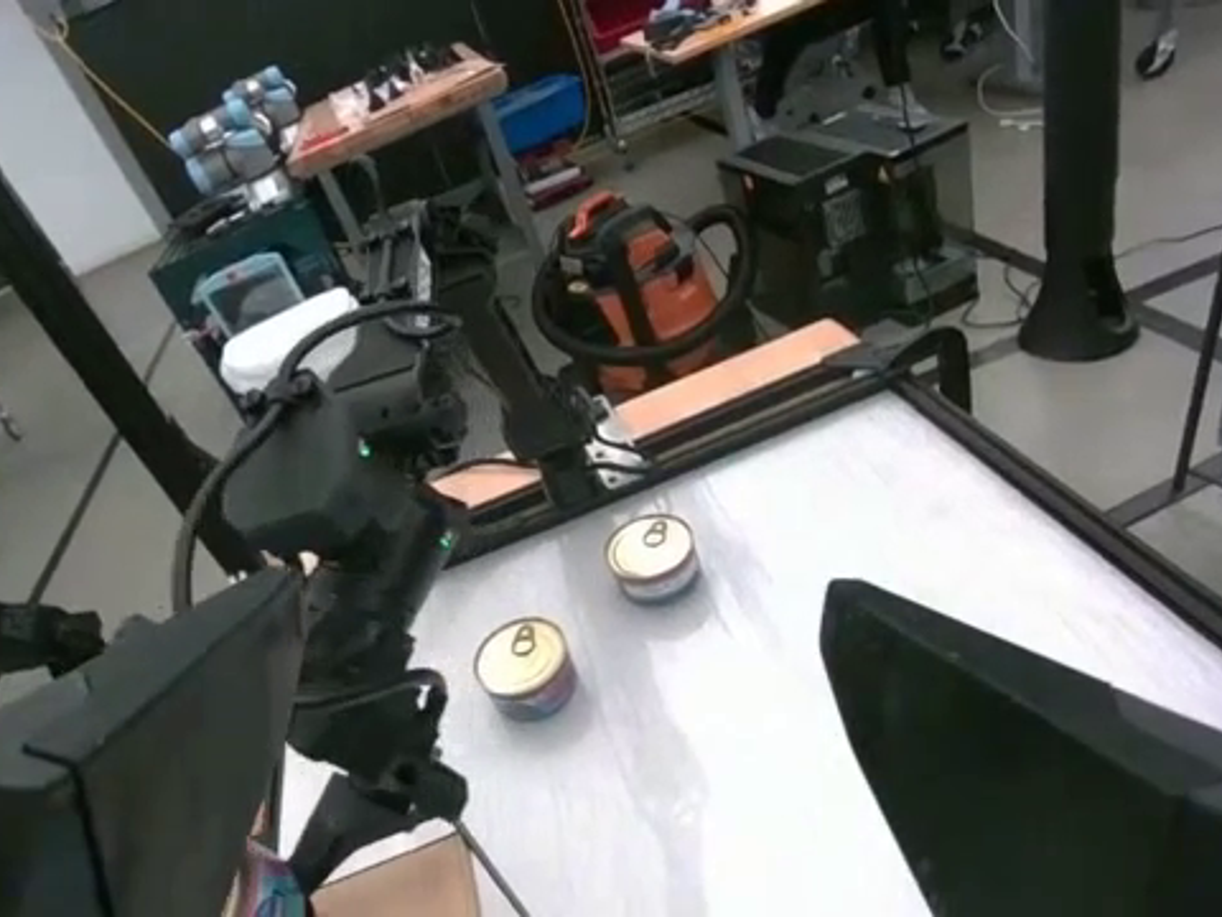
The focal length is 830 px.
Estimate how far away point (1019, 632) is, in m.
0.619
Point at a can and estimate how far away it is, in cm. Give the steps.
Location: (523, 661)
Opposite edges: (504, 625), (549, 714)
Apparent span = √((549 − 504)² + (714 − 625)²) = 100 px
Actual span ≈ 9.0 cm
Depth = focal length × actual span ÷ apparent span = 830 × 9.0 ÷ 100 = 74.7 cm
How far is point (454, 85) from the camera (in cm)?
271.9
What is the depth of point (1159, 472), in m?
1.687
